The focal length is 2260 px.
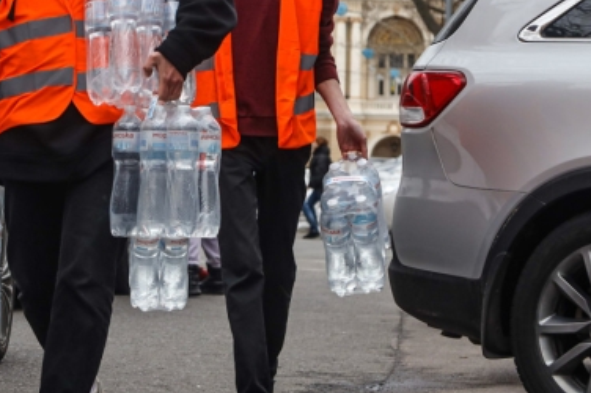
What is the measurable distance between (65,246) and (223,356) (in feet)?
13.8

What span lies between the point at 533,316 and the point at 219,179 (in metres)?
1.12

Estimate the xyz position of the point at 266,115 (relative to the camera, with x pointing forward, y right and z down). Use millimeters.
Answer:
(7444, -95, -266)

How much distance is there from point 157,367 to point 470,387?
4.47 ft

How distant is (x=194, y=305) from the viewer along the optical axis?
48.3 ft

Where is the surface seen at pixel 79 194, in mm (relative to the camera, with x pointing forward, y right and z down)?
(6475, -619, -6)

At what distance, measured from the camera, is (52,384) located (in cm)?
646

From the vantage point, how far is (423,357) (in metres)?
11.4

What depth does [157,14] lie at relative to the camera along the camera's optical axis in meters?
6.60

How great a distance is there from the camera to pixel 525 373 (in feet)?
24.5

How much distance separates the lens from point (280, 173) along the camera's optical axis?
24.6 feet

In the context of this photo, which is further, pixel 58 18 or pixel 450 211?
pixel 450 211

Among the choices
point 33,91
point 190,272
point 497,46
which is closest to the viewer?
point 33,91

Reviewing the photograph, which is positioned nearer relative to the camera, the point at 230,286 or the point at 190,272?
the point at 230,286

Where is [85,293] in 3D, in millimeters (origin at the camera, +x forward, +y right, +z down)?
(6458, -599, 277)

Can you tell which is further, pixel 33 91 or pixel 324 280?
pixel 324 280

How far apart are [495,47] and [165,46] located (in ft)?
5.47

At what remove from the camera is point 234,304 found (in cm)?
735

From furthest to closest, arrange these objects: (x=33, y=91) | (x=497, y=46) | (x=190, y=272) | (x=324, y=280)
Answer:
1. (x=324, y=280)
2. (x=190, y=272)
3. (x=497, y=46)
4. (x=33, y=91)

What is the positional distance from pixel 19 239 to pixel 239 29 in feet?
4.27

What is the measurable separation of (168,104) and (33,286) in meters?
0.68

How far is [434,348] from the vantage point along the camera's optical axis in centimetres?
1200

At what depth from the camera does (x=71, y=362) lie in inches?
254
